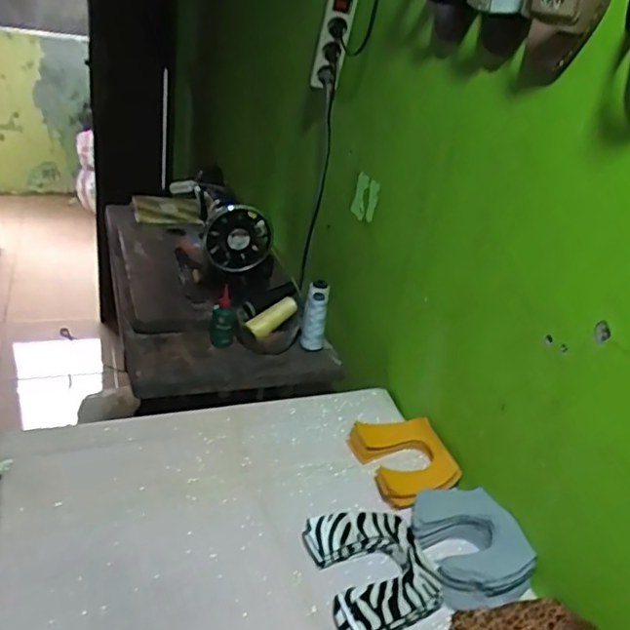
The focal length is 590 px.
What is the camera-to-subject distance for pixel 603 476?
619 millimetres

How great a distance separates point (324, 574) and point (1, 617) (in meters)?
0.348

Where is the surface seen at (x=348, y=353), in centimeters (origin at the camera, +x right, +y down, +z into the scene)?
(6.5, 7.4, 113.1)

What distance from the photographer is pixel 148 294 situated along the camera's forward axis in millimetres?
1265

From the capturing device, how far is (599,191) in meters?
0.586

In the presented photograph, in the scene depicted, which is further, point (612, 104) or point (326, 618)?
point (326, 618)

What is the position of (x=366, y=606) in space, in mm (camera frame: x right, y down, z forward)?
(56, 317, 639)

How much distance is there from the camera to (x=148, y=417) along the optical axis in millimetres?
895

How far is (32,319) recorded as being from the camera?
2450 millimetres

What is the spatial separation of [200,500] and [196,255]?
2.354 feet

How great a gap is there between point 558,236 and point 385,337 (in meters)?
0.438

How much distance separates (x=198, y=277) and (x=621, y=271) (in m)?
0.873

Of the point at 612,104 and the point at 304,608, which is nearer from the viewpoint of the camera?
the point at 612,104

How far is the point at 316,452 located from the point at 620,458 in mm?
427

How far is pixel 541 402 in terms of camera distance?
0.692 m

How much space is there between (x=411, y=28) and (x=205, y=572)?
79.4 centimetres

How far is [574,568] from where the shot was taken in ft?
2.150

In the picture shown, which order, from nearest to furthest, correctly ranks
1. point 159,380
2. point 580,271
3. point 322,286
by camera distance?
point 580,271
point 159,380
point 322,286

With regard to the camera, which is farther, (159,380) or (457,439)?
(159,380)

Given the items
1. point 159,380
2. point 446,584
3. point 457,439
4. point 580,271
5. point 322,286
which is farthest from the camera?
point 322,286

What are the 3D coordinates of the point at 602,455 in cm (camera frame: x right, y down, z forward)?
(30.3, 14.9, 61.9)

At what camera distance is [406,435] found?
2.987 ft

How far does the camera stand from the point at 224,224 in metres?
1.118
